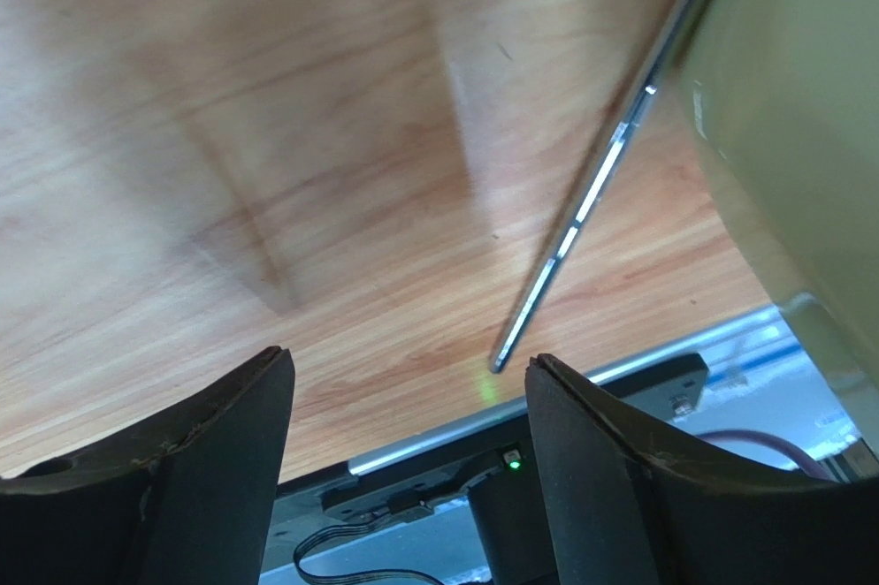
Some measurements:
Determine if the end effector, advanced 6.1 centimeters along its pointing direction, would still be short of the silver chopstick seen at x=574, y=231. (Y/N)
N

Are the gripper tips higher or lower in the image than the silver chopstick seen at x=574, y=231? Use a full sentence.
The gripper tips are lower in the image.

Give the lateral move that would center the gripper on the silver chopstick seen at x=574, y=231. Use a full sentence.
In the left-right direction, the silver chopstick seen at x=574, y=231 is displaced from the claw by 4.6 centimeters right.

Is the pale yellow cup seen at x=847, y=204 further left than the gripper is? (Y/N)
N

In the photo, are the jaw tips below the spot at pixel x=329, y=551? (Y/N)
N.

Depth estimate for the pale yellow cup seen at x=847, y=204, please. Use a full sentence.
Measured from the camera, the pale yellow cup seen at x=847, y=204 is 8.1 centimeters away.

